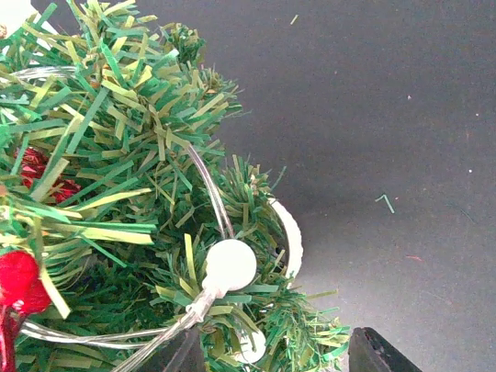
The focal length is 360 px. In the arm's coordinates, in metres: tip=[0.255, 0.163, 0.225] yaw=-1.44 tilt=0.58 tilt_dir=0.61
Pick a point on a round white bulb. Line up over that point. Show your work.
Round white bulb: pixel (230, 257)
Spot straight below the gripper: (317, 306)
Offset right in the image ≈ -0.015 m
Offset up in the image ≈ 0.023 m
Image right, in the arm's axes = (cos(yaw), sin(yaw)) = (cos(-1.44), sin(-1.44)) = (0.130, -0.991)
Image up, in the arm's axes = (-sin(yaw), cos(yaw)) = (0.991, 0.130)
Move = offset right * image right + offset up * image up = -0.015 * (0.130, -0.991) + 0.023 * (0.991, 0.130) = (0.021, 0.018) m
Target = tip + move = (0.255, 0.163) + (0.021, 0.018) = (0.276, 0.181) m
Distance to move = sqrt(0.021^2 + 0.018^2) = 0.028 m
Lined up to begin with (within 0.02 m)? 0.028 >= 0.02, so no
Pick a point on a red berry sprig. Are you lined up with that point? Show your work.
Red berry sprig: pixel (14, 285)
Spot straight below the gripper: (317, 306)
Offset right in the image ≈ -0.034 m
Offset up in the image ≈ 0.021 m
Image right, in the arm's axes = (cos(yaw), sin(yaw)) = (cos(-1.44), sin(-1.44)) = (0.130, -0.991)
Image up, in the arm's axes = (-sin(yaw), cos(yaw)) = (0.991, 0.130)
Move = offset right * image right + offset up * image up = -0.034 * (0.130, -0.991) + 0.021 * (0.991, 0.130) = (0.016, 0.036) m
Target = tip + move = (0.255, 0.163) + (0.016, 0.036) = (0.271, 0.199) m
Distance to move = sqrt(0.016^2 + 0.036^2) = 0.039 m
Lined up (within 0.02 m)? 0.039 >= 0.02, so no
